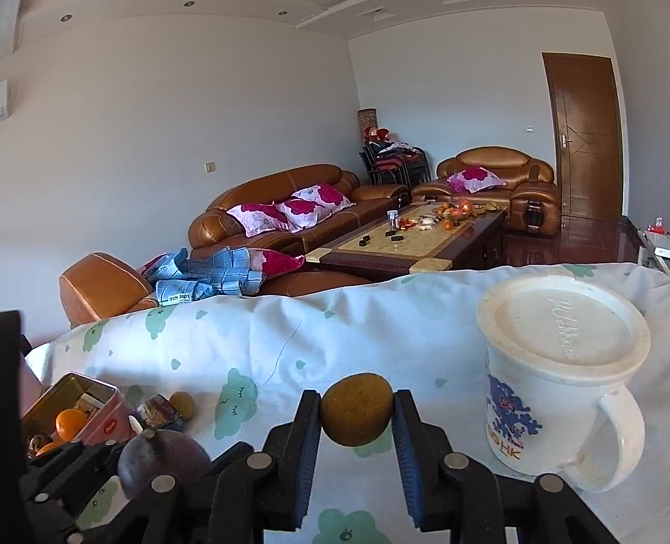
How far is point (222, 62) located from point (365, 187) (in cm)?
214.2

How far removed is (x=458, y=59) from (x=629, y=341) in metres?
4.400

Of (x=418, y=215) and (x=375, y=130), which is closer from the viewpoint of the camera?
(x=418, y=215)

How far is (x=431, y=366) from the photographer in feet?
0.755

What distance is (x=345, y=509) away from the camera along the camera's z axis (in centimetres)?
15.0

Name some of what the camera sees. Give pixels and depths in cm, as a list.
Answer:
- small brownish-yellow fruit [356,418]: 10.1 cm
- cloud-print tablecloth [350,333]: 25.6 cm
- white lidded mug [559,386]: 10.3 cm

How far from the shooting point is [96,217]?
196.1cm

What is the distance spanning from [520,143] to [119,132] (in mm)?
4149

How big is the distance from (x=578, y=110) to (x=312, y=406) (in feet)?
14.239

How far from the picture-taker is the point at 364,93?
416.0 centimetres

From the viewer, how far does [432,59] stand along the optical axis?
3.410 metres

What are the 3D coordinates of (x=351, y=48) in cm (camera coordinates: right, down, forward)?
(17.9, -337.4, 394.1)

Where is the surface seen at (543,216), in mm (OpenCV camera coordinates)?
(1910, -579, 2506)

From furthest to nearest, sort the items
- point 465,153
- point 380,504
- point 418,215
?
point 465,153, point 418,215, point 380,504

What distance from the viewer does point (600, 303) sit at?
0.140 meters

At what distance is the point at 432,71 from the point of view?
348.7 centimetres

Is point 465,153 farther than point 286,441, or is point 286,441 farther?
point 465,153

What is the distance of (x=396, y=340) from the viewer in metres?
0.245
